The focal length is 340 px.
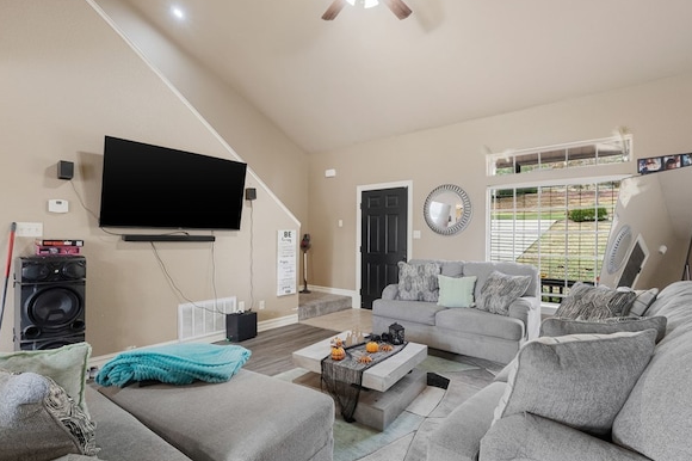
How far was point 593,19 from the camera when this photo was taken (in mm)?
3168

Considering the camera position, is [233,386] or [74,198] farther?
[74,198]

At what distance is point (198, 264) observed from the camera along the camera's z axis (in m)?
3.91

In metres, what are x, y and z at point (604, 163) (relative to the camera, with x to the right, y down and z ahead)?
(3.04, -0.79, 3.95)

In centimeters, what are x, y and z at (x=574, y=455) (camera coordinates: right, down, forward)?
(66, 65, 95)

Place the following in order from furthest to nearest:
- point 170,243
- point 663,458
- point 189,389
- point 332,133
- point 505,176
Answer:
point 332,133 > point 505,176 > point 170,243 > point 189,389 > point 663,458

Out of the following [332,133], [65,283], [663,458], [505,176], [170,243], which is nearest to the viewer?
[663,458]

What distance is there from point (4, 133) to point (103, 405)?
2613mm

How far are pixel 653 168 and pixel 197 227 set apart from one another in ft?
16.3

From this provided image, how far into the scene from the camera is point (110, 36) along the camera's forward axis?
3.32m

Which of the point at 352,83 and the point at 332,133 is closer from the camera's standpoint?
the point at 352,83

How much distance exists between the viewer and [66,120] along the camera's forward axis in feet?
10.0

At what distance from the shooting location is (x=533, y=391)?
1097mm

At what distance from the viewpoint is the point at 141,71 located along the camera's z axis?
11.6 feet

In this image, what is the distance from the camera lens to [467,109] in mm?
4687

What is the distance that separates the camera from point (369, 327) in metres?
4.68

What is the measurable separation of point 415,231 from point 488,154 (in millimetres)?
1545

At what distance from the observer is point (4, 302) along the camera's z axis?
2686mm

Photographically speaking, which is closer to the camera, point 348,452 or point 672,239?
point 348,452

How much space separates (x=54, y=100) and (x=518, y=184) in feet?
16.6

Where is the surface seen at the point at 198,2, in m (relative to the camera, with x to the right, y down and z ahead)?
(-1.76, -2.73, 4.17)

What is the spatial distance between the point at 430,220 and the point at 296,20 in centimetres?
321

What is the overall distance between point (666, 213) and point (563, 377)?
3.29 m
